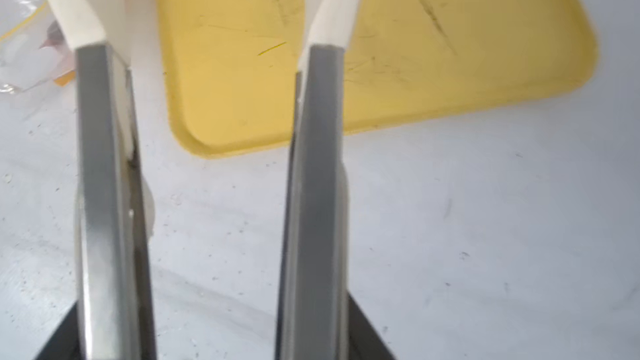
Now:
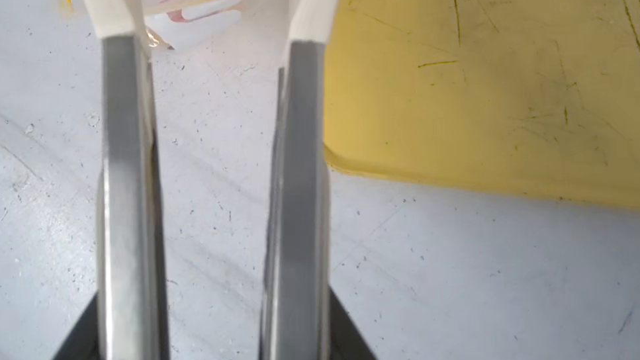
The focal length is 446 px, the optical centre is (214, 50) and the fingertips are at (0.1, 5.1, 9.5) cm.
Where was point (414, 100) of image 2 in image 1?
[259, 82]
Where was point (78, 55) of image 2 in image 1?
out of view
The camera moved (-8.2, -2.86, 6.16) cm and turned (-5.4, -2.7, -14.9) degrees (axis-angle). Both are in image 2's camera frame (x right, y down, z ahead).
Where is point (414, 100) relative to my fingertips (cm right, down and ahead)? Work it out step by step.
Match in image 1: (259, 82)
Lens distortion: small
Without the rotation = (259, 82) rotated by (5.4, 2.7, 14.9) degrees = (276, 54)
Shift in x = 276 - 414 = -138 px
Pixels from centre = 276 - 214 = 62 px
Depth = (focal length × move right - pixels from centre × move ahead) / shift = (446 × (-8.2) - 62 × 6.16) / (-138) = (-3657.2 - 381.92) / (-138) = -4039.12 / (-138) = 29.3 cm
Right of the camera ≈ 13.2 cm
Down from the camera ≈ 3.1 cm
From the fingertips = (right, down, depth) - fingertips = (13.2, 3.1, 29.3) - (0.1, 5.1, 9.5) = (13.1, -2.0, 19.8) cm
Between the fingers? no
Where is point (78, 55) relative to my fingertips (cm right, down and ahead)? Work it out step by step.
Match in image 1: out of view, so can't triangulate
Depth by eye ≈ 33.6 cm
Right of the camera = (x - centre x) × depth / focal length = (78 - 214) × 33.6 / 446 = -10.2 cm
Down from the camera = (y - centre y) × depth / focal length = (55 - 50) × 33.6 / 446 = 0.4 cm
From the fingertips = (right, down, depth) - fingertips = (-10.2, 0.4, 33.6) - (0.1, 5.1, 9.5) = (-10.3, -4.7, 24.1) cm
Between the fingers? no
